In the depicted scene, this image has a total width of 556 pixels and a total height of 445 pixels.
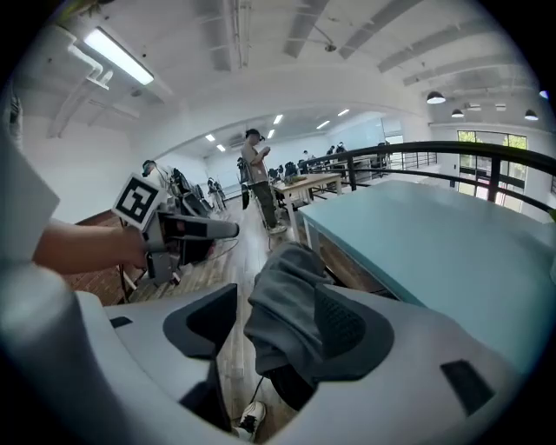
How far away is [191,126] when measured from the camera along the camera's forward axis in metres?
2.02

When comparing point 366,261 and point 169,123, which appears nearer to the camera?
point 366,261

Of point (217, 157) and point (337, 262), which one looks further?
point (217, 157)

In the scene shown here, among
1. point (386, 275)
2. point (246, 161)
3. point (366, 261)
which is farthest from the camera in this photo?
point (246, 161)

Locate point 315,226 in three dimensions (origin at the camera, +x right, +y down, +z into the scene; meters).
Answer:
(0.172, 0.030, 0.559)

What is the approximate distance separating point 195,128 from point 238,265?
2.71m

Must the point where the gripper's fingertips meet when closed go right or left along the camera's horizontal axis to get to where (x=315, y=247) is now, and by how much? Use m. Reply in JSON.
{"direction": "right", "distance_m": 0.239}

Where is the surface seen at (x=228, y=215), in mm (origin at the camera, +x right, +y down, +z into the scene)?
(-1561, -117, 4152)

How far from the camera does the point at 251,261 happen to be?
5.454 feet

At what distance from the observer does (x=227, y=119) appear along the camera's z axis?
6.945 feet

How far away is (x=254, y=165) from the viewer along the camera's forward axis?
168.6 centimetres

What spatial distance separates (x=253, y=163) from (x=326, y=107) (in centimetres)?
248.4

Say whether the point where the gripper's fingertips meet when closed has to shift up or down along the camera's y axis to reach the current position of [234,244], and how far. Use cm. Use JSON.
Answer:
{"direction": "down", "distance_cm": 39.0}

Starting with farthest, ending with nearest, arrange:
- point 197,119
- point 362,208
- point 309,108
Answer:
point 309,108, point 197,119, point 362,208

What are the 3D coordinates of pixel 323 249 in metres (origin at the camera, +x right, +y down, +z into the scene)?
(0.565, 0.353, 1.496)

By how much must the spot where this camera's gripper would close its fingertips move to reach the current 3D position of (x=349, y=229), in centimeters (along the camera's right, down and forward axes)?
(24.5, -1.9, 28.6)

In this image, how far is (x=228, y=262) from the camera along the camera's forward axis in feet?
5.78

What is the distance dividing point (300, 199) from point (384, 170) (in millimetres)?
2504

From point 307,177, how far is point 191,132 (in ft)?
8.02

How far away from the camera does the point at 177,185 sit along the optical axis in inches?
58.54

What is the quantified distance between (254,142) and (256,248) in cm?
157.0

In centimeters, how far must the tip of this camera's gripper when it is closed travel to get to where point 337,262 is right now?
133.9

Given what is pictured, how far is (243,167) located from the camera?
1739 millimetres

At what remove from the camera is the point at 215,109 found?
2.01 meters

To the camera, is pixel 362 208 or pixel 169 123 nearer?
pixel 362 208

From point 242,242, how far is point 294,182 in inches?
51.65

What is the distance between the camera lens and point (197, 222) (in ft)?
0.58
